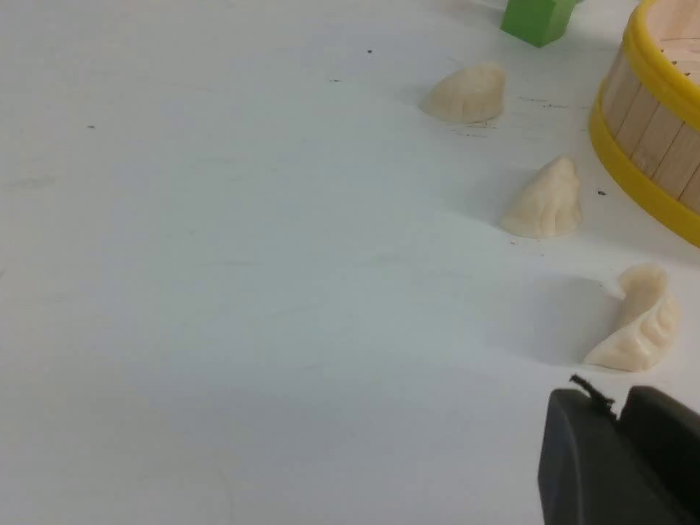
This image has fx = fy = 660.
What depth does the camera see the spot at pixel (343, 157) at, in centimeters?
35cm
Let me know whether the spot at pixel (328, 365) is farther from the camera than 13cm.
yes
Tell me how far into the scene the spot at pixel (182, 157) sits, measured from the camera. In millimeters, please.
328mm
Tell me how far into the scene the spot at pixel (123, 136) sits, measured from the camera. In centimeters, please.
33cm
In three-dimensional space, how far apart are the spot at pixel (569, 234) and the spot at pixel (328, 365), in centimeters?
15cm
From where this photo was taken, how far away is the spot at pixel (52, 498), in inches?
8in
